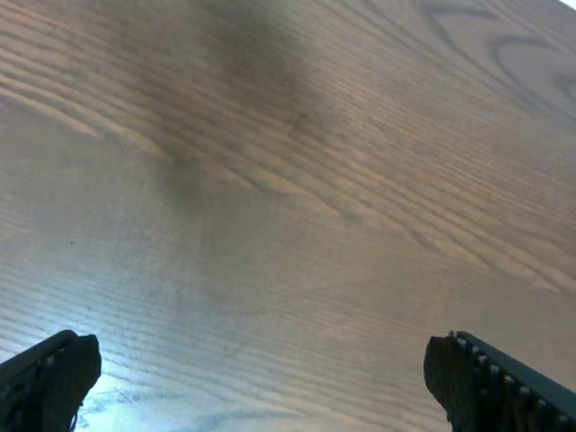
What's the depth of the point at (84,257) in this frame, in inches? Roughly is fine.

about 12 in

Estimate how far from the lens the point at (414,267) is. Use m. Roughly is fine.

about 0.40 m

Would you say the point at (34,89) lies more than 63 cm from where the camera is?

no

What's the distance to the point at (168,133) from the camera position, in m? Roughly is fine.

about 0.33 m

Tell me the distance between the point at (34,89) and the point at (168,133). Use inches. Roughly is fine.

about 4 in

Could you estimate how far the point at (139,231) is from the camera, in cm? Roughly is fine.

about 31 cm

